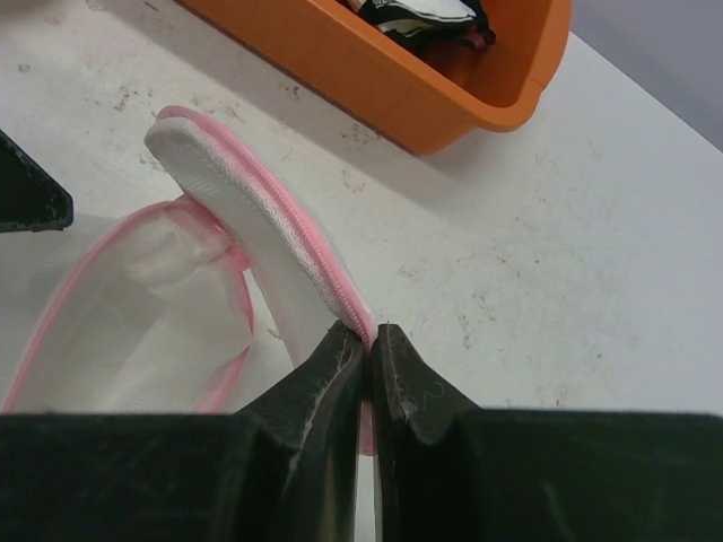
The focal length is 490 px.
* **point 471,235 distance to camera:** 0.440 m.
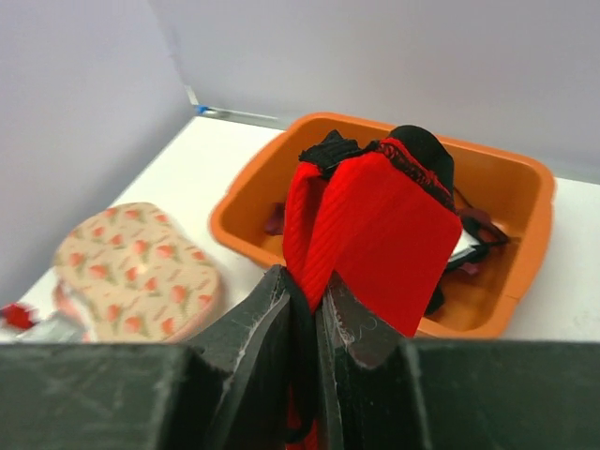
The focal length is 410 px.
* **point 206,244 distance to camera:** 0.656 m.
